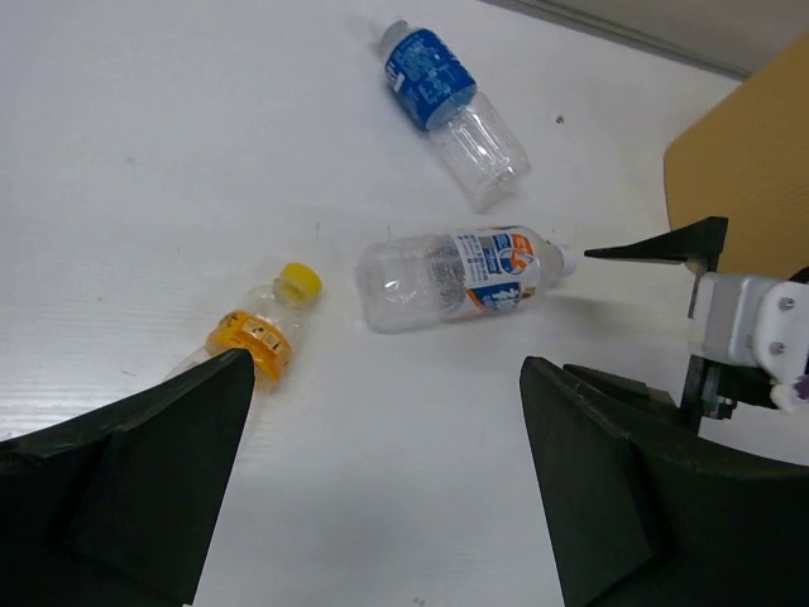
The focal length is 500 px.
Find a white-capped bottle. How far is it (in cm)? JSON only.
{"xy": [434, 87], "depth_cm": 43.8}
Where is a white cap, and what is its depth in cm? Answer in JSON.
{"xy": [383, 22], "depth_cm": 46.8}
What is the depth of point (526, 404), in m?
0.143
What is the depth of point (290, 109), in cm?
44.6
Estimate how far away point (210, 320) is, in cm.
37.1
